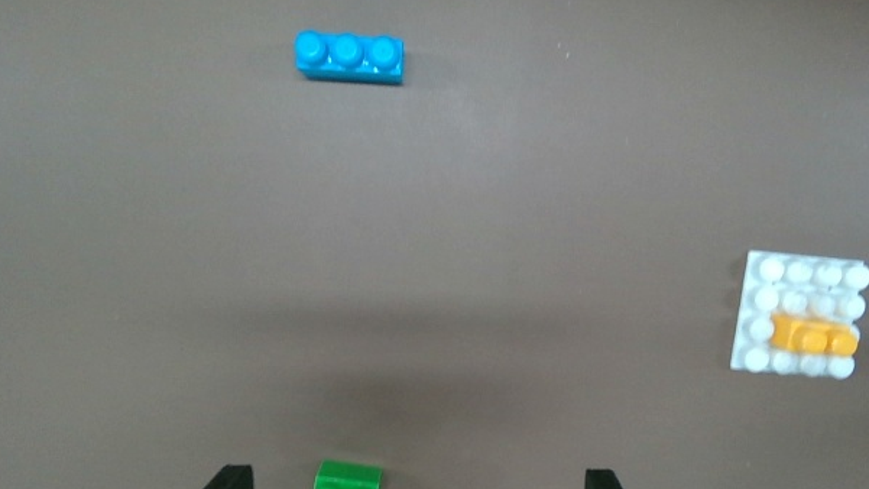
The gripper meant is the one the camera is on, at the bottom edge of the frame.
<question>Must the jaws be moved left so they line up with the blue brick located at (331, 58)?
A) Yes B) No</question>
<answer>A) Yes</answer>
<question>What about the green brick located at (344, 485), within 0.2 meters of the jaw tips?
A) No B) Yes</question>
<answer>A) No</answer>
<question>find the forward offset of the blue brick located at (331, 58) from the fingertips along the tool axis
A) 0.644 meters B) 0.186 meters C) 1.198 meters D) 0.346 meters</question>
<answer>D) 0.346 meters</answer>
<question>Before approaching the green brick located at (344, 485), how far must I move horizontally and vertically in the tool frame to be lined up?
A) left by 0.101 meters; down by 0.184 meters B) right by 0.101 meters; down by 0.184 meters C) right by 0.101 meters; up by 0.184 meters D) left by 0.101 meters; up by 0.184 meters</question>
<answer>A) left by 0.101 meters; down by 0.184 meters</answer>
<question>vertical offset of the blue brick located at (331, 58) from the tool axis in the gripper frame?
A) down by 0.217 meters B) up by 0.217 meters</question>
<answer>B) up by 0.217 meters</answer>
